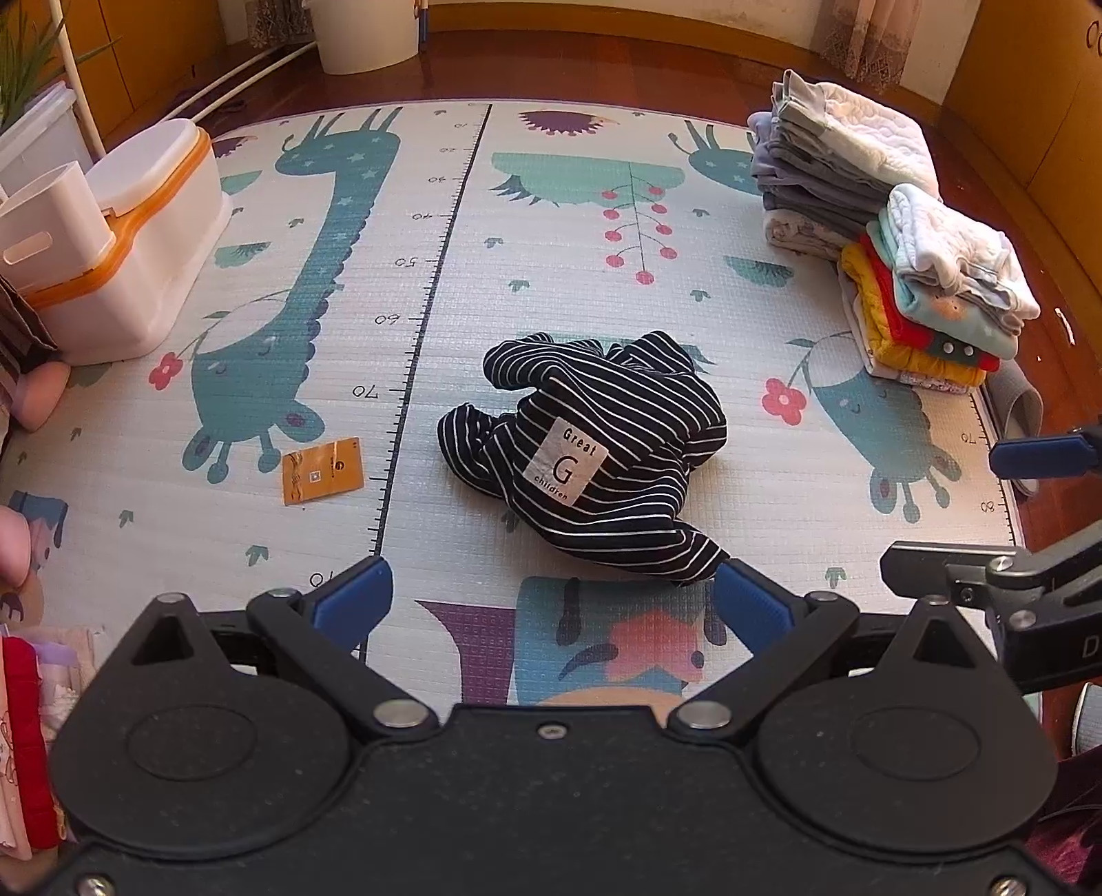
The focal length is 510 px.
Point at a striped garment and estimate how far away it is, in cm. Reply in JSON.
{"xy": [594, 455], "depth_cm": 38.6}
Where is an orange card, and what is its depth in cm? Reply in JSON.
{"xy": [330, 468], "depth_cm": 47.4}
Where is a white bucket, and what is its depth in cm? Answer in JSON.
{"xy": [361, 35], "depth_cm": 93.5}
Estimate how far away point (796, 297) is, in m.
0.625
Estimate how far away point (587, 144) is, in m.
0.788
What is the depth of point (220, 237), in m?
0.654
